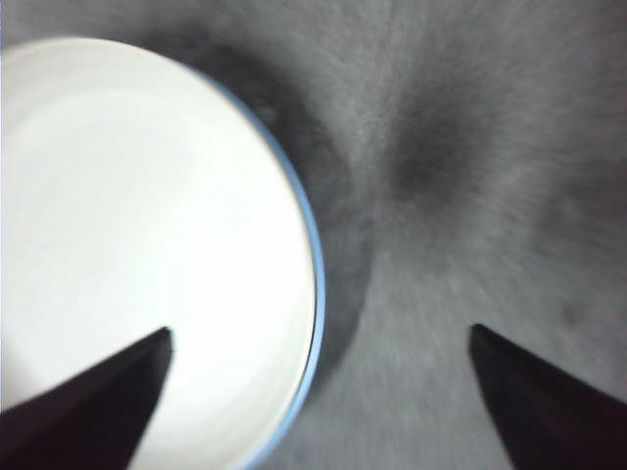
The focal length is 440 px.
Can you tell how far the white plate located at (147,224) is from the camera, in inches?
7.8 in
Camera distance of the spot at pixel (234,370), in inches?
7.7 in
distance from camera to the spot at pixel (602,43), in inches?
5.8 in
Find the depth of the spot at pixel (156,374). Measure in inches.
4.4 in
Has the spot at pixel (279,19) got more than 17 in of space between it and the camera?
no
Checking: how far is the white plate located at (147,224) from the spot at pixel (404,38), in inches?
5.2 in
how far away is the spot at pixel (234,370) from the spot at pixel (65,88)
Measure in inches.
5.6 in
